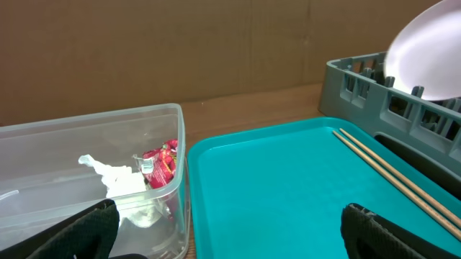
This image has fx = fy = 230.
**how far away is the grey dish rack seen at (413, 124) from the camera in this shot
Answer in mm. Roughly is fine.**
318 mm

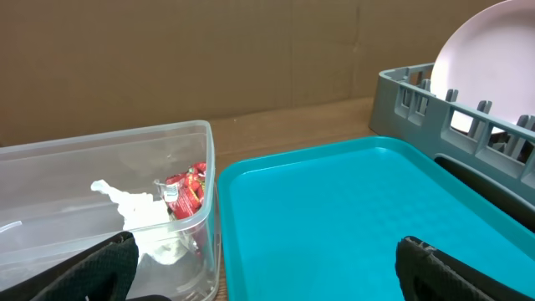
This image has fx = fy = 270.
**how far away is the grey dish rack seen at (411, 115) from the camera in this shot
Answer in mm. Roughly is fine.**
415 mm

